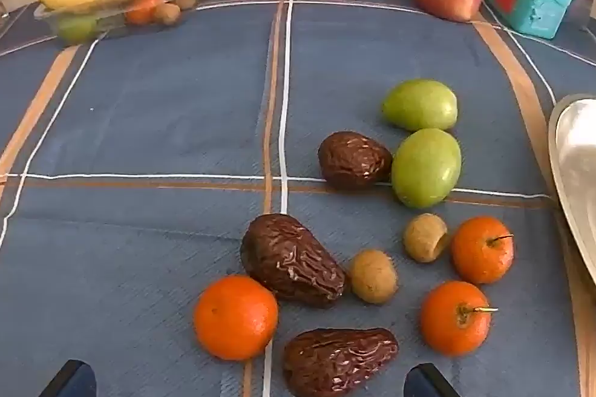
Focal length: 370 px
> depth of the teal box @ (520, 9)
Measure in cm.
About 24.9 cm from the camera.
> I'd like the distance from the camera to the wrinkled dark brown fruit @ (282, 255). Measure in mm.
The depth is 169 mm.
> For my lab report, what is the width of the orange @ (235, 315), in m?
Approximately 0.037 m.
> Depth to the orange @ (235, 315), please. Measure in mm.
Around 159 mm.
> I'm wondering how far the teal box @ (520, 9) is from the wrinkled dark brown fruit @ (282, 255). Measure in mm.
I get 387 mm.
